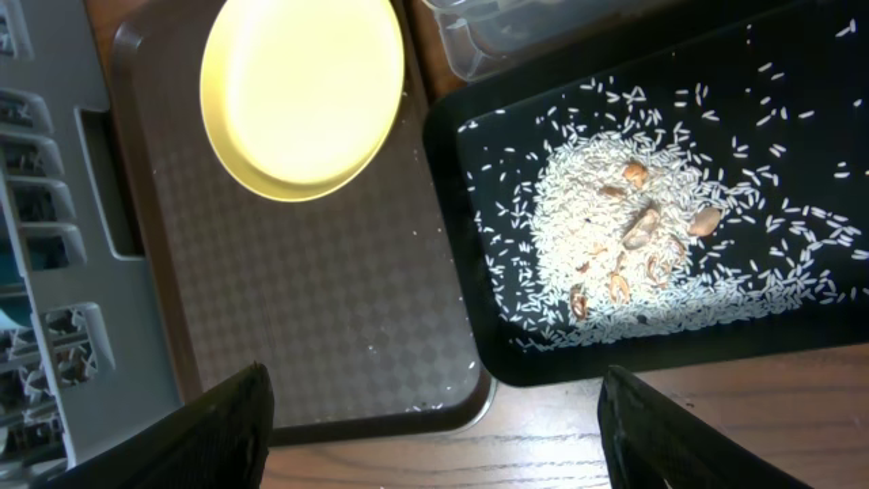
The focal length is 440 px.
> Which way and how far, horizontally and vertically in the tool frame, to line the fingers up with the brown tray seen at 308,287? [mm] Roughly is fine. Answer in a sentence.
The in-plane displacement from the gripper axis to the brown tray seen at 308,287 amounts to 101 mm to the left and 112 mm down.
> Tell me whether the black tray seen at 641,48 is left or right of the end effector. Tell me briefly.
Right, judging by the image.
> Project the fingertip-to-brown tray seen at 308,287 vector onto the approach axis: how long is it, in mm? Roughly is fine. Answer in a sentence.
That'd be 241 mm.
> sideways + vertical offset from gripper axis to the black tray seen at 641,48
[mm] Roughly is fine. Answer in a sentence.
The in-plane displacement from the gripper axis to the black tray seen at 641,48 amounts to 125 mm to the right and 68 mm up.
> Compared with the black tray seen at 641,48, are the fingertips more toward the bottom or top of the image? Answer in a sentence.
The fingertips are nearer the bottom of the image than the black tray seen at 641,48.
